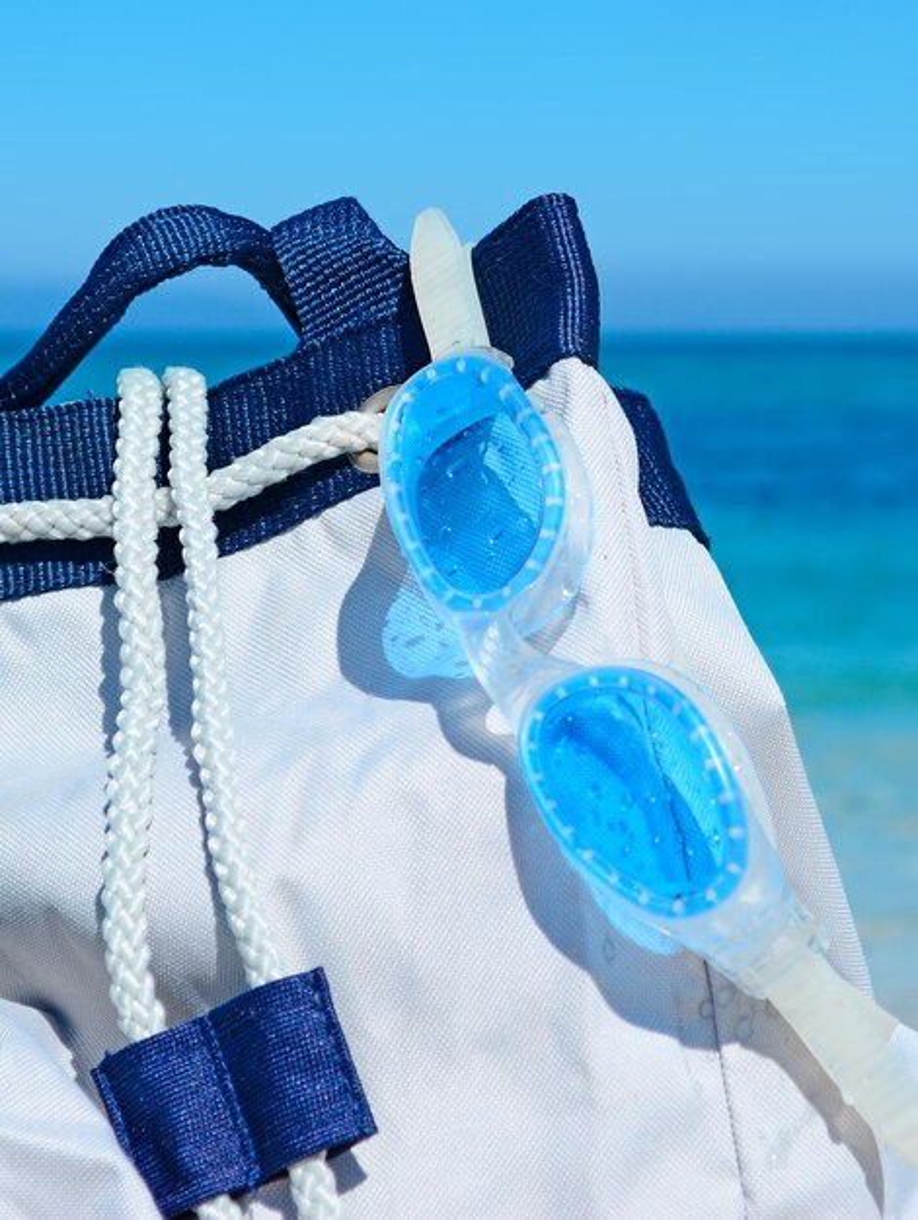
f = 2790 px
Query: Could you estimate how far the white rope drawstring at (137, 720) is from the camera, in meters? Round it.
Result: 0.70
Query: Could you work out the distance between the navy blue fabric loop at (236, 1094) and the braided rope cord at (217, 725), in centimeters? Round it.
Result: 9
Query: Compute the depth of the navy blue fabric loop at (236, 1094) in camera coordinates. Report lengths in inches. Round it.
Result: 26
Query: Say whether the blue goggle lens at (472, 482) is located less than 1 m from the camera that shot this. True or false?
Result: True
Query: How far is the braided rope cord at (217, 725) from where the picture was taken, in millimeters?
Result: 688
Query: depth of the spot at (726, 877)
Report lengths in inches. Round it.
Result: 25
